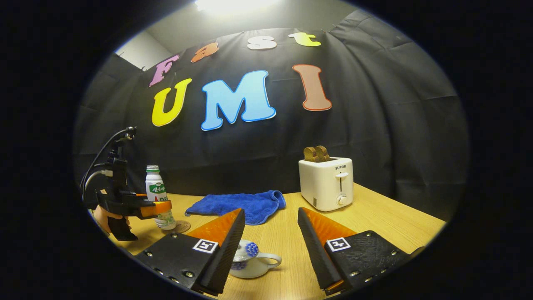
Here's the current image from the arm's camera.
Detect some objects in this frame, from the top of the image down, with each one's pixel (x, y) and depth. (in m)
1. colorful letter cutout: [251, 90]; 0.580 m
2. colorful letter cutout: [315, 100]; 0.595 m
3. colorful letter cutout: [160, 118]; 0.579 m
4. white toaster: [327, 186]; 0.324 m
5. blue cloth: [257, 208]; 0.409 m
6. round coaster: [182, 226]; 0.292 m

